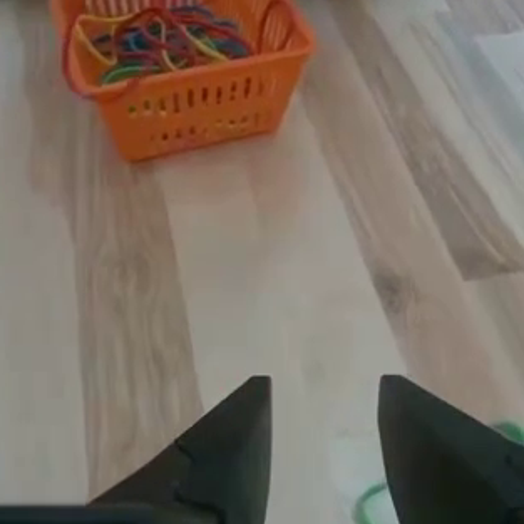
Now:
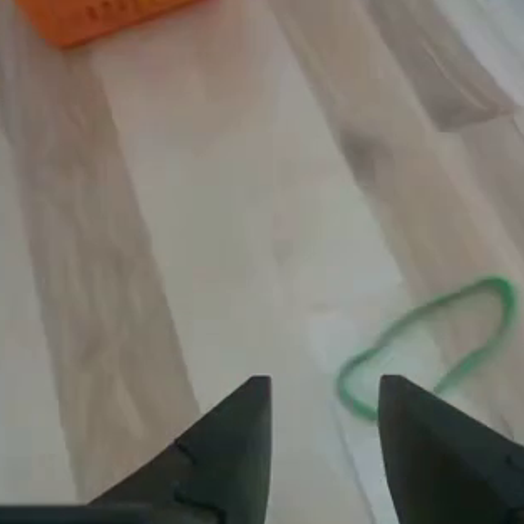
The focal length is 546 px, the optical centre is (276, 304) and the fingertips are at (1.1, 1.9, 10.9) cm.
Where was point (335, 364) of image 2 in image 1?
[356, 490]
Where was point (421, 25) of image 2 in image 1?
[452, 181]
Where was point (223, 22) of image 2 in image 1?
[276, 155]
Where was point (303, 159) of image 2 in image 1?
[339, 289]
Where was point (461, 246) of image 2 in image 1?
[478, 389]
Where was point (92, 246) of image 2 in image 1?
[139, 348]
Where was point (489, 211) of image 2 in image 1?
[505, 359]
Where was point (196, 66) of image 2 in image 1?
[250, 191]
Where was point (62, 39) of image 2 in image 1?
[133, 154]
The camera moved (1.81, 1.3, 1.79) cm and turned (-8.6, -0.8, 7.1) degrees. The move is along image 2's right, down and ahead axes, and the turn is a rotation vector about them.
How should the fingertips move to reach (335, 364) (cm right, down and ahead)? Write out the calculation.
In image 1: (356, 490)
Lens distortion: small
Without the rotation = (356, 490) rotated by (8.6, 0.8, -7.1) degrees = (377, 392)
Disparity in x = 377 − 335 = 42 px
Pixels from centre = 377 − 276 = 101 px
Depth = (focal length × move right − pixels from centre × move ahead) / disparity = (546 × 1.81 − 101 × 1.79) / 42 = (988.26 − 180.79) / 42 = 807.47 / 42 = 19.2 cm
Right of the camera = (x − centre x) × depth / focal length = (335 − 276) × 19.2 / 546 = 2.1 cm
Down from the camera = (y − centre y) × depth / focal length = (364 − 304) × 19.2 / 546 = 2.1 cm
From the fingertips = (right, down, depth) − fingertips = (2.1, 2.1, 19.2) − (1.1, 1.9, 10.9) = (1.0, 0.2, 8.3) cm
If I closed now, would that point be between the fingertips? no
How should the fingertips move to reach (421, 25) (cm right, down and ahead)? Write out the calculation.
In image 1: (452, 181)
Lens distortion: small
Without the rotation = (452, 181) rotated by (8.6, 0.8, -7.1) degrees = (447, 68)
Disparity in y = 68 − 25 = 43 px
Pixels from centre = 68 − 304 = -236 px
Depth = (focal length × move down − pixels from centre × move ahead) / disparity = (546 × 1.3 − (-236) × 1.79) / 43 = (709.8 − (-422.44)) / 43 = 1132.24 / 43 = 26.3 cm
Right of the camera = (x − centre x) × depth / focal length = (421 − 276) × 26.3 / 546 = 7.0 cm
Down from the camera = (y − centre y) × depth / focal length = (25 − 304) × 26.3 / 546 = -13.4 cm
From the fingertips = (right, down, depth) − fingertips = (7.0, -13.4, 26.3) − (1.1, 1.9, 10.9) = (5.9, -15.3, 15.4) cm
If I closed now, would that point be between the fingertips? no
